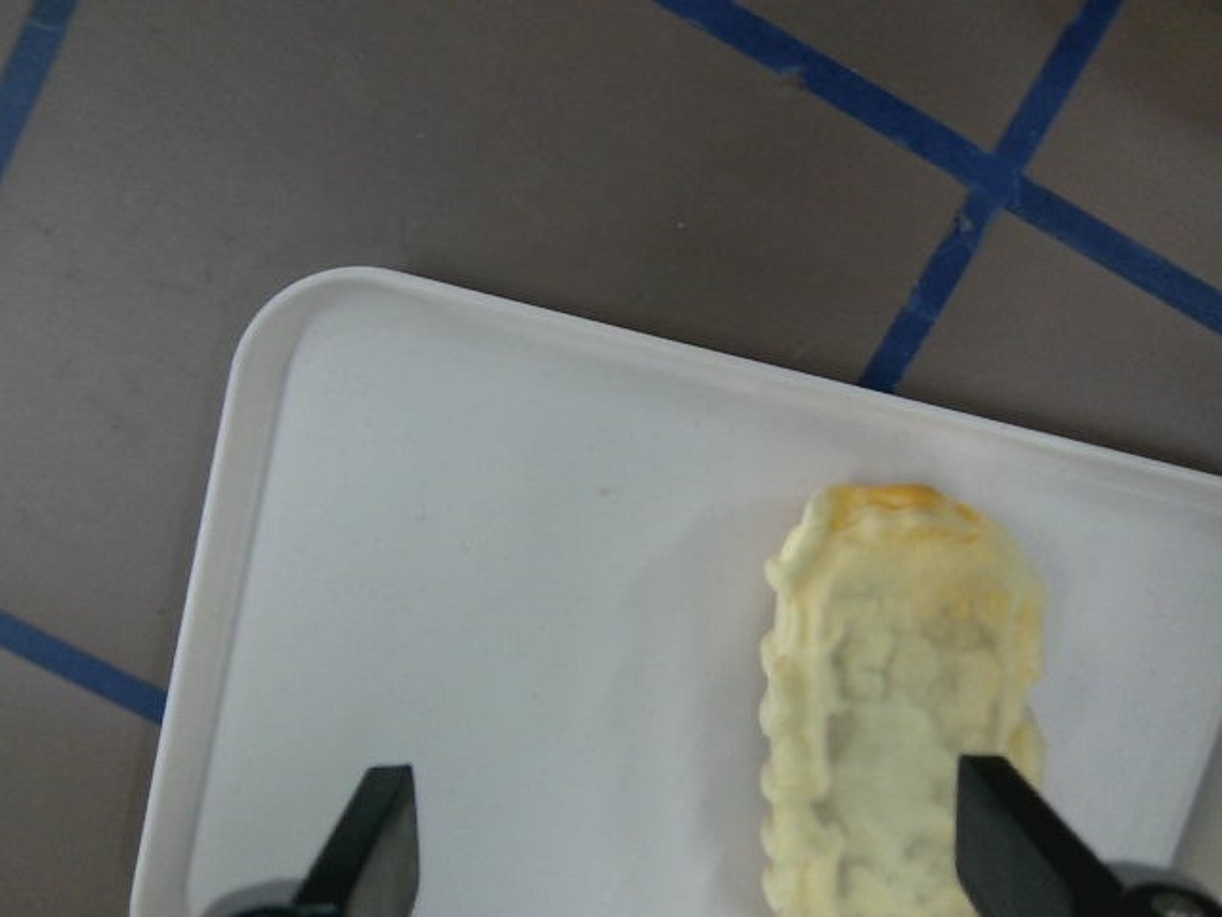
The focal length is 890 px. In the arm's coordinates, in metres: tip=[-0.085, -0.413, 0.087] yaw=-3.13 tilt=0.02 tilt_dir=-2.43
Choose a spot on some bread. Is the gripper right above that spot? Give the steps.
Bread: pixel (902, 650)
Where the gripper would land: (652, 633)
Error right in the picture ≈ 0.059 m
Error up in the picture ≈ 0.004 m
Picture right, in the arm's axes = (cos(yaw), sin(yaw)) = (cos(-3.13), sin(-3.13)) = (-1.000, -0.012)
Picture up, in the arm's axes = (-sin(yaw), cos(yaw)) = (0.012, -1.000)
Move = error right * picture right + error up * picture up = 0.059 * (-1.000, -0.012) + 0.004 * (0.012, -1.000) = (-0.059, -0.005) m
New position = tip + move = (-0.085, -0.413) + (-0.059, -0.005) = (-0.144, -0.418) m
Length of the move = sqrt((-0.059)^2 + (-0.005)^2) = 0.059 m
Lined up (within 0.02 m)? 0.059 >= 0.02, so no
